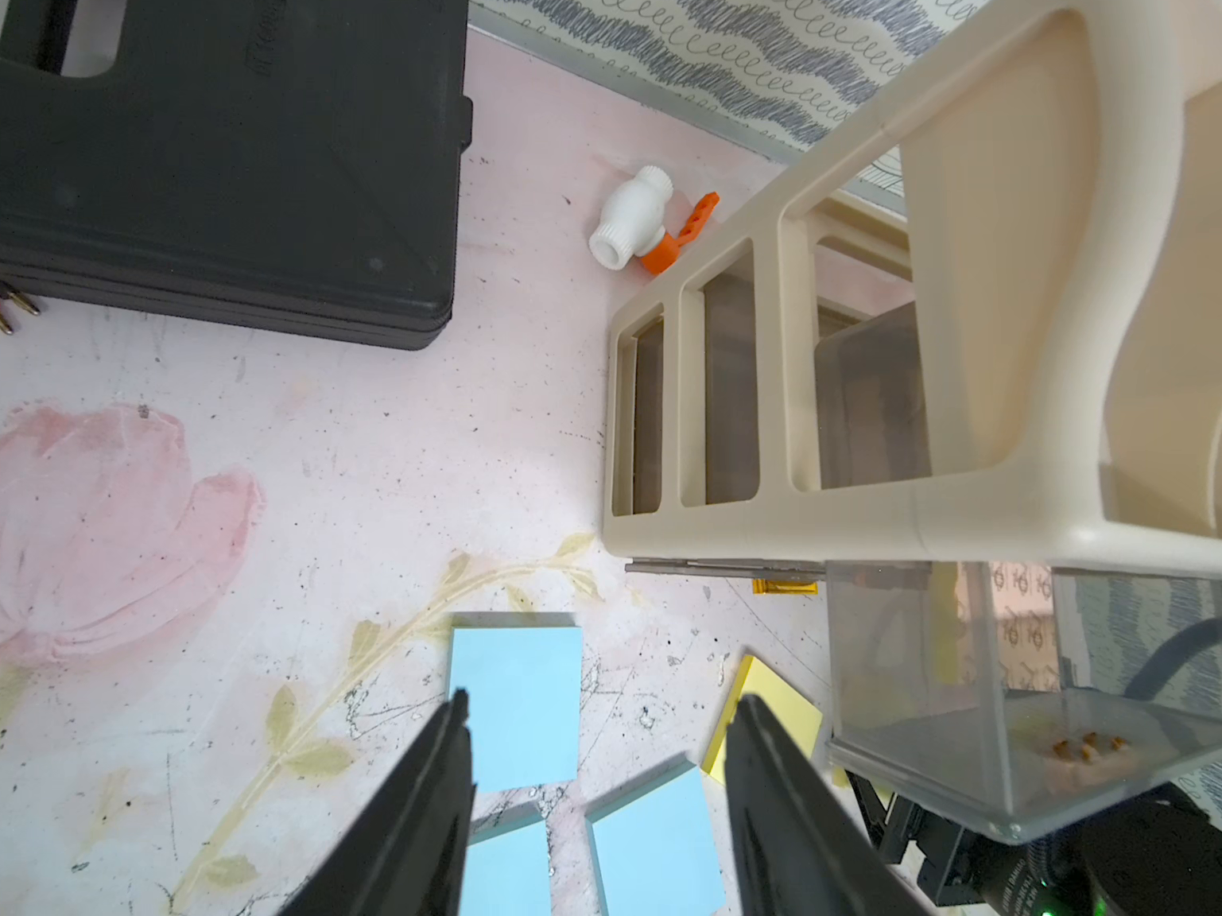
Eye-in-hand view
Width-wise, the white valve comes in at 2 in.
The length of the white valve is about 3 in.
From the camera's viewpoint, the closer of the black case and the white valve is the black case.
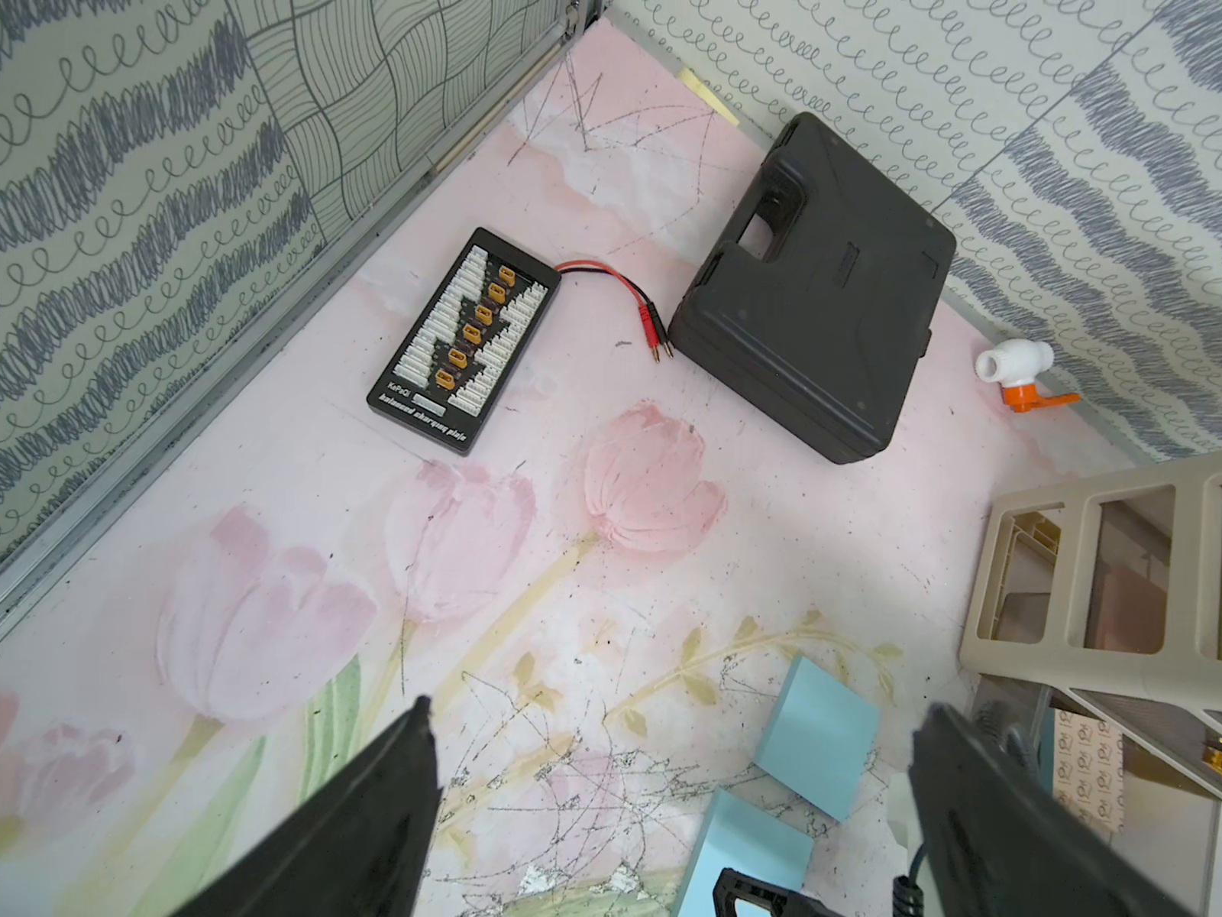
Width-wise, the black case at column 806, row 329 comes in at 7 in.
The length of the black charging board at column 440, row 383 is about 6 in.
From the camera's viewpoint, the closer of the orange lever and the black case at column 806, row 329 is the black case.
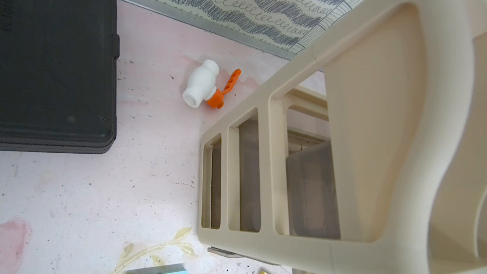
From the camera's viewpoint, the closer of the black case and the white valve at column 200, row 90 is the black case.
